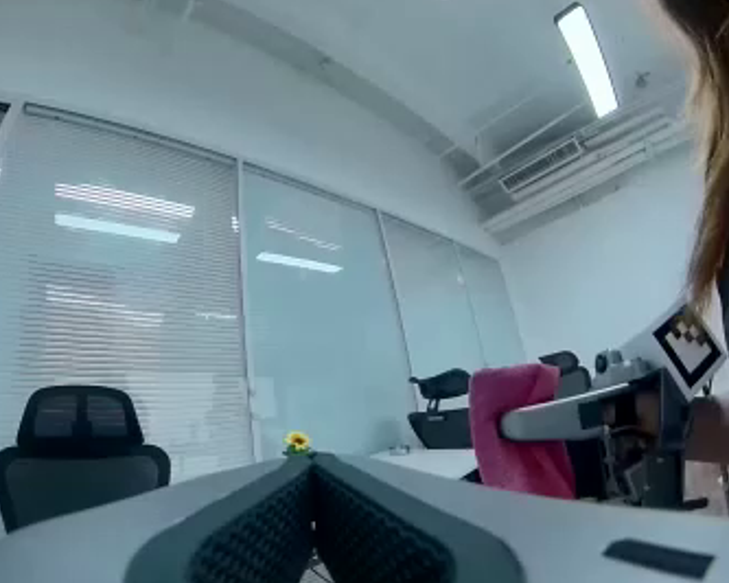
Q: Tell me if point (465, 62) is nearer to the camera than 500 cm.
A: yes
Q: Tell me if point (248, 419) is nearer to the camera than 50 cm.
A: no
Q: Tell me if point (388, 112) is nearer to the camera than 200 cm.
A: no
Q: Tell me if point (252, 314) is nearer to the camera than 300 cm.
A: yes
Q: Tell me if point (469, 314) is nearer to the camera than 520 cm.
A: yes
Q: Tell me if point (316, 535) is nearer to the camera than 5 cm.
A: no
